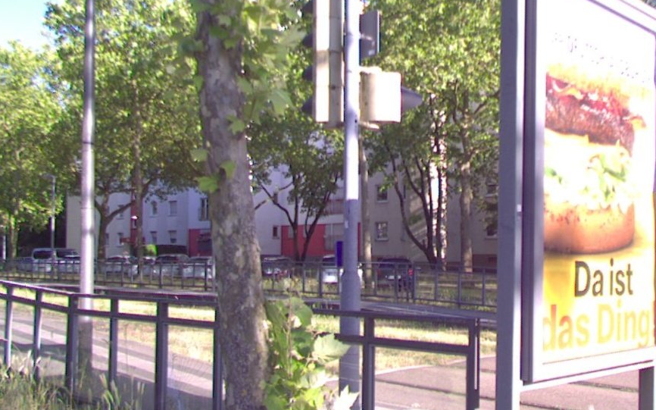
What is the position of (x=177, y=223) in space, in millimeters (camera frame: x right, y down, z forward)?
(-13957, 1774, 72872)

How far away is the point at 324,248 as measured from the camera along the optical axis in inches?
2371

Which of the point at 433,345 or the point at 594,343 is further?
the point at 594,343

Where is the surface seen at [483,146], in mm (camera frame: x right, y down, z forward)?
(7153, -2593, 34189)

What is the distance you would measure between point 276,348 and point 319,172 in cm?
2977

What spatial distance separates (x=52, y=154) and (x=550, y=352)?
36847 mm

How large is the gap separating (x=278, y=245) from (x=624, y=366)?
54578 mm

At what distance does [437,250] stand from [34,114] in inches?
963

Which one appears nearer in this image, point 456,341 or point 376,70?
point 376,70

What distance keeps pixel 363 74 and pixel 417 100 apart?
47cm

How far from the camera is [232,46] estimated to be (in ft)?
11.4

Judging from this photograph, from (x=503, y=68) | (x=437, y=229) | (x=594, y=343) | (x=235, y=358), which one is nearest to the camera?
(x=503, y=68)

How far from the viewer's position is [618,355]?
10.7 meters

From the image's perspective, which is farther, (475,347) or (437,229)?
(437,229)

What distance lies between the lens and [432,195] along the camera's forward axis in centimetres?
4843

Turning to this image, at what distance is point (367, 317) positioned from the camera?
3867 mm

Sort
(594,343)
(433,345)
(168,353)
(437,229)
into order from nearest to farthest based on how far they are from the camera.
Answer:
(168,353)
(433,345)
(594,343)
(437,229)

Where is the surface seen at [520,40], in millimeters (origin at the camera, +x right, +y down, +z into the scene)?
(845, -699, 3272)

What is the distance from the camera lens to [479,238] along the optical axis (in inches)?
1986

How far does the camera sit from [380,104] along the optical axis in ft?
19.1

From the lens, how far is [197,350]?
11.3 metres

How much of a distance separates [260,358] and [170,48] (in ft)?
23.0

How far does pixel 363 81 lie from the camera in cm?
595
